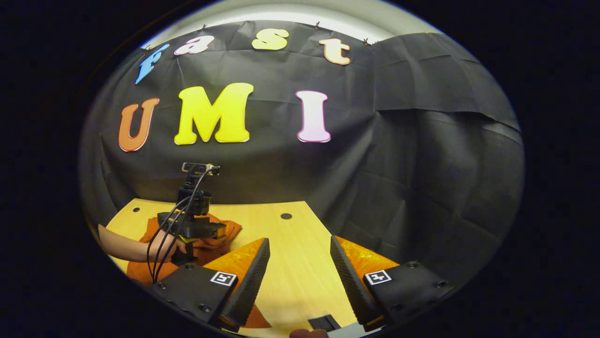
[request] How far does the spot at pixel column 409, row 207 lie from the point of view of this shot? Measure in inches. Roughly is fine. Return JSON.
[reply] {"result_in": 24}
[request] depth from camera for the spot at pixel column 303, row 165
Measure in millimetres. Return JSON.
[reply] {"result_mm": 747}
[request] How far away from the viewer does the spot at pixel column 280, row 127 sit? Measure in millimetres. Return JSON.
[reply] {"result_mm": 641}
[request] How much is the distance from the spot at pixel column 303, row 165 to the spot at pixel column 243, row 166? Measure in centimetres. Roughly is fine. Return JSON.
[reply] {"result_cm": 29}
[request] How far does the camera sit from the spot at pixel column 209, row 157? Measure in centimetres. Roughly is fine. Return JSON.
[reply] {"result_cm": 57}
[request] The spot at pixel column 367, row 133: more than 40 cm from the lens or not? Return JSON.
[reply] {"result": true}
